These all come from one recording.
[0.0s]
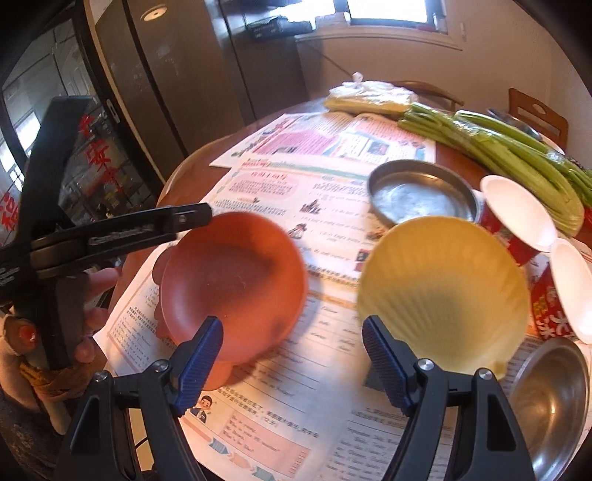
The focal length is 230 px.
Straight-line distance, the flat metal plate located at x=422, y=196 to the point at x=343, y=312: 175 mm.
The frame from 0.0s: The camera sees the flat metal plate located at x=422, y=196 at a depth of 234 mm.
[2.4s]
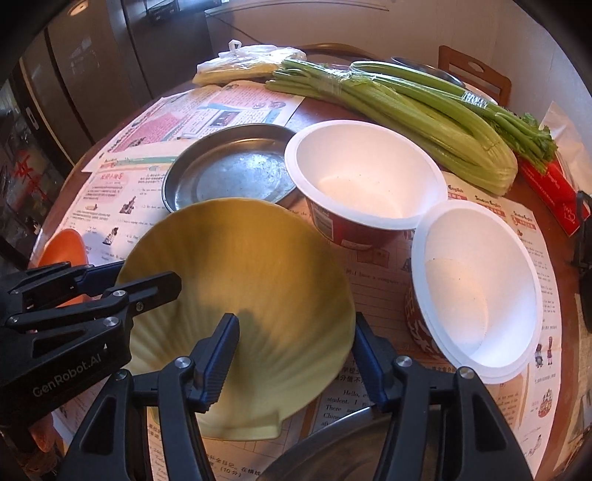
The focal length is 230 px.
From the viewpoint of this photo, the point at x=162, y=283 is 119 mm away.
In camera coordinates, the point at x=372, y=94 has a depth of 209 mm.
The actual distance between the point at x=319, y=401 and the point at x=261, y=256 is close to 94 mm.
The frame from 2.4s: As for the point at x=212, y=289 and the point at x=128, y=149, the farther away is the point at x=128, y=149.
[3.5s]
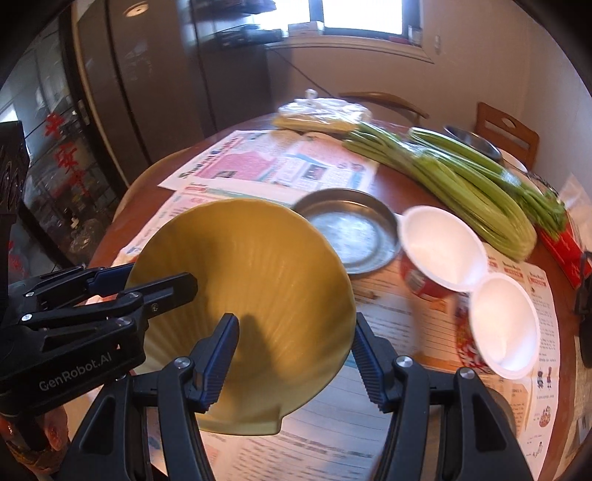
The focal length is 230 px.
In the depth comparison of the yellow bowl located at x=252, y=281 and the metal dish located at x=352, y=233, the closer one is the yellow bowl.
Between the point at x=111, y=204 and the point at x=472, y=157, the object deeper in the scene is the point at x=111, y=204.
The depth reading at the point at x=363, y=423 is 143 mm.
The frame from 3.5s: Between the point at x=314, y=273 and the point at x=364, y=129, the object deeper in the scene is the point at x=364, y=129.
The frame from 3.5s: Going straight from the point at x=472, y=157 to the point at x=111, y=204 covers 2057 mm.
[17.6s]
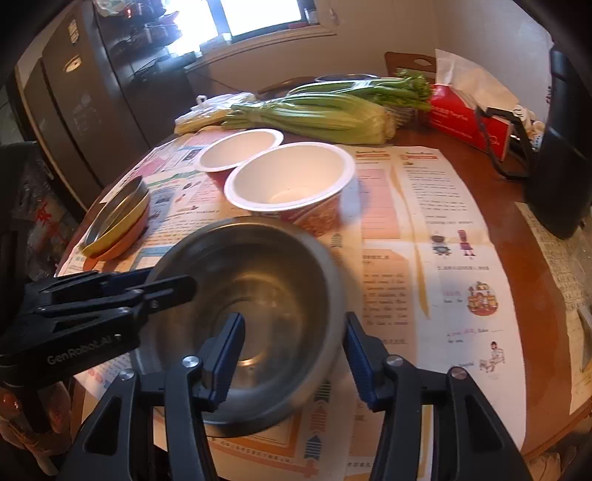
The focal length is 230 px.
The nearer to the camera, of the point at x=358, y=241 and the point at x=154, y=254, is the point at x=358, y=241.
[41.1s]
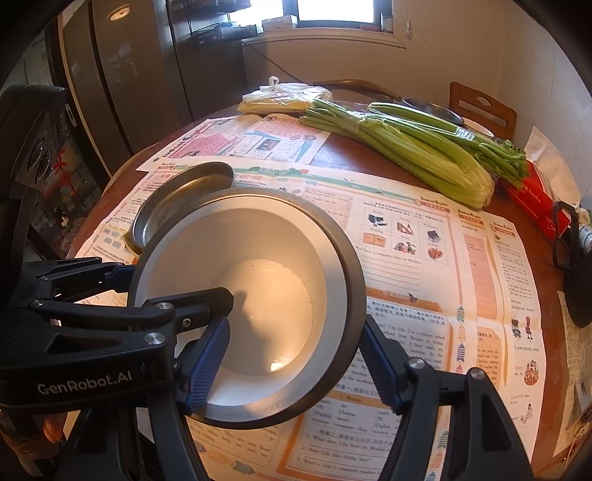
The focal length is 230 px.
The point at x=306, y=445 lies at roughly 123 mm from the camera.
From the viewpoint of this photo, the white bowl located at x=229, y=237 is 132 mm away.
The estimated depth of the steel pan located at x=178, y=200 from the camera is 258 mm.
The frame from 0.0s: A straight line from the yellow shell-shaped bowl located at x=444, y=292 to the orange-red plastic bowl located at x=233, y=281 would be 186 mm long.
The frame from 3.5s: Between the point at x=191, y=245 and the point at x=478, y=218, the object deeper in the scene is the point at x=478, y=218.
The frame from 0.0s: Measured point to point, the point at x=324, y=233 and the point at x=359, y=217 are 43 mm apart.
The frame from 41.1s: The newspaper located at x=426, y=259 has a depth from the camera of 210 mm.
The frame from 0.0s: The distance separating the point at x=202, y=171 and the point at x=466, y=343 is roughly 460 mm.
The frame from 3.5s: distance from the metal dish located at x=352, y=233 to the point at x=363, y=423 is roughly 207 mm
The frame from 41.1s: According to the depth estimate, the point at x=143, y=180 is 355 mm from the camera.
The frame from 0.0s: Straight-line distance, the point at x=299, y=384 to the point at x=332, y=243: 133 mm.
